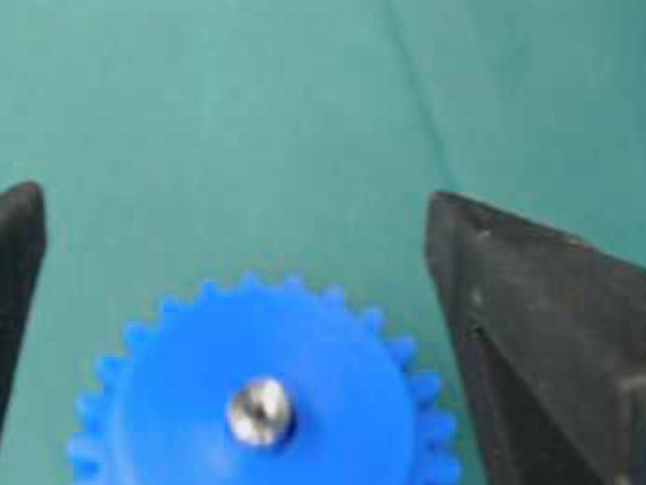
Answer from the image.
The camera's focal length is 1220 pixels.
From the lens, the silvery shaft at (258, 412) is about 232 millimeters away.
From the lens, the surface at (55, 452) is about 276 millimeters away.
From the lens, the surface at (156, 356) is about 243 millimeters away.
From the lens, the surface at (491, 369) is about 143 millimeters away.
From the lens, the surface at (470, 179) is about 317 millimeters away.
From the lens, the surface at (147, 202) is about 309 millimeters away.
